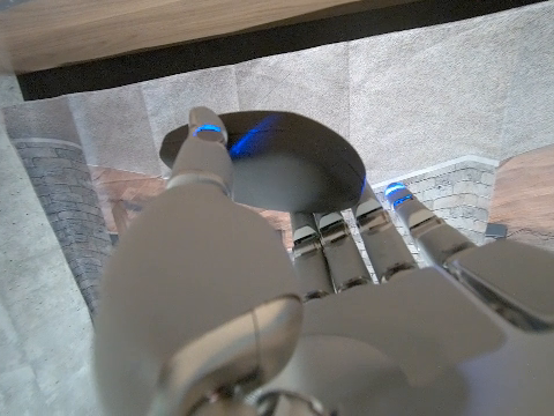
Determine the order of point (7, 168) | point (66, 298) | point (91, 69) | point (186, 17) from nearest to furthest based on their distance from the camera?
point (186, 17) < point (91, 69) < point (7, 168) < point (66, 298)

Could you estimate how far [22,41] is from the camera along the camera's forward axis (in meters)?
0.529

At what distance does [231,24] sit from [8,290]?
0.992 m

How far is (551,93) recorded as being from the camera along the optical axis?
1.135 ft

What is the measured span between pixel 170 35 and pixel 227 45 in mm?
111

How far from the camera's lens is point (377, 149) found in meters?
0.446

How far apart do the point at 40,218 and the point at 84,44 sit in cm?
60.6

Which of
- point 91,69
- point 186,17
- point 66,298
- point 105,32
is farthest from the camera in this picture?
point 66,298

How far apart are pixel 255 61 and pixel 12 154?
848mm

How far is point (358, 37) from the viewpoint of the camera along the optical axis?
0.454 meters

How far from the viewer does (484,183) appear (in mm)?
399

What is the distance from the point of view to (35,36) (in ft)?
1.666

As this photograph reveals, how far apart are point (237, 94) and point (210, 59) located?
0.105 meters

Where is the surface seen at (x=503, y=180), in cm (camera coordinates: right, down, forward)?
(35.8, -3.9, 38.8)

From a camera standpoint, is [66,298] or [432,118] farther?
[66,298]

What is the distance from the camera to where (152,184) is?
650 millimetres

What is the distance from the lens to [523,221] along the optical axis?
1.283ft

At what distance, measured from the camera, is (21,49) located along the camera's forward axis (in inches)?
22.63

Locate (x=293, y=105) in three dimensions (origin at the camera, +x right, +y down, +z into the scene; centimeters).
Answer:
(3.2, -17.3, 48.1)

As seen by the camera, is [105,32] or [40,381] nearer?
[105,32]

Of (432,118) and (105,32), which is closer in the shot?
(432,118)

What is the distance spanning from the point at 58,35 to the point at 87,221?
17.77 inches

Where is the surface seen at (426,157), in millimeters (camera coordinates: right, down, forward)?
(251, -77, 421)
